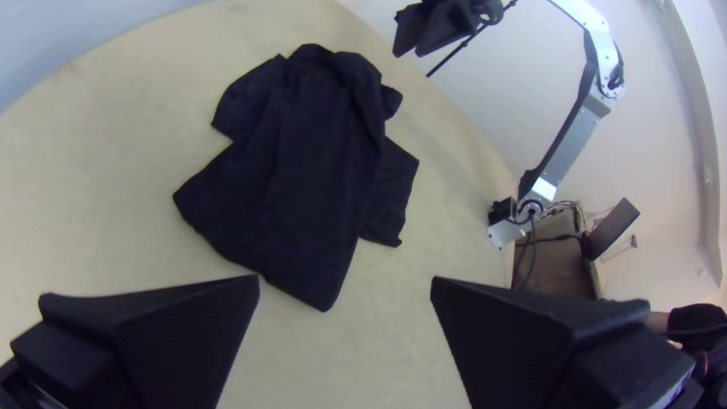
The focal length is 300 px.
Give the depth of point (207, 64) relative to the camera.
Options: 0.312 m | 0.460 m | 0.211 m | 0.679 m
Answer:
0.312 m
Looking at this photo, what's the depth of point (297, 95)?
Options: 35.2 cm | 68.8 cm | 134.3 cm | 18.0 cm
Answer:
35.2 cm
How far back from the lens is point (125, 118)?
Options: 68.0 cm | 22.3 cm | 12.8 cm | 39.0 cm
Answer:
22.3 cm
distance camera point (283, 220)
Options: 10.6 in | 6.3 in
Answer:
10.6 in
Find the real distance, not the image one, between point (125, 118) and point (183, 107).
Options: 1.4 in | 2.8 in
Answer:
2.8 in
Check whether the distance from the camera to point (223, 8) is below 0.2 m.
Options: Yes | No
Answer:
No
